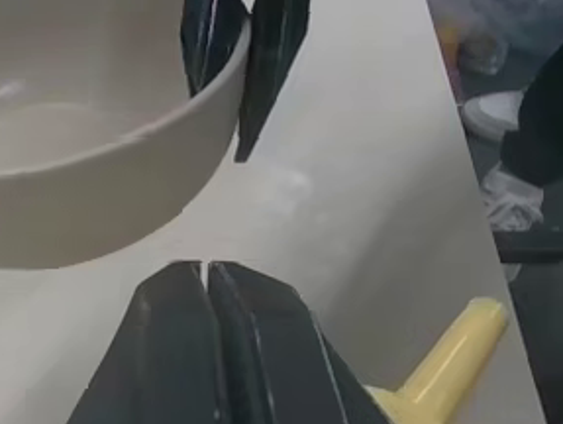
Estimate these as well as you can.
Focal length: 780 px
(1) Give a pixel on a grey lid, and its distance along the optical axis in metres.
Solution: not in this picture
(2) Point (40, 242) is how far from the camera, in metres?
Solution: 0.195
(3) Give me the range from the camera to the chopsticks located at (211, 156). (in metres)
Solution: not in view
(4) Estimate depth: the bowl located at (22, 144). (in metres)
Solution: 0.260
